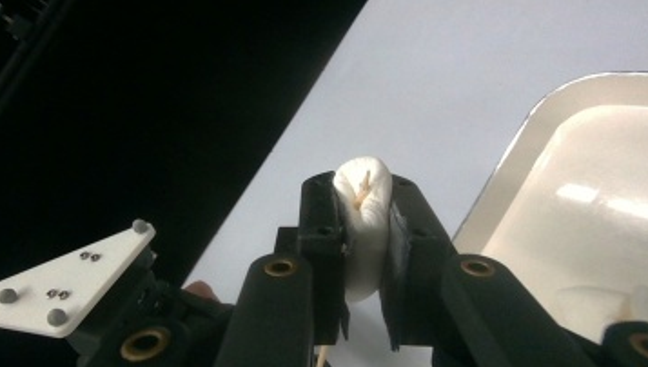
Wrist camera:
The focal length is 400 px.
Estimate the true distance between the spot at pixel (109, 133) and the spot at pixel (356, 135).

~29.1 inches

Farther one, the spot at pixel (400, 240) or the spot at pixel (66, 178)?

The spot at pixel (66, 178)

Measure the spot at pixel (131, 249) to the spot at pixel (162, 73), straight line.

~32.0 inches

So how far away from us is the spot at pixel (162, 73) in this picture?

~35.0 inches

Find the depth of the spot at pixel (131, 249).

~7.1 inches

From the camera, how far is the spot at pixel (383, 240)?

~3.6 inches

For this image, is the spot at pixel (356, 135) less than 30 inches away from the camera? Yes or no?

Yes

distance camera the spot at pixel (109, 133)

~35.4 inches

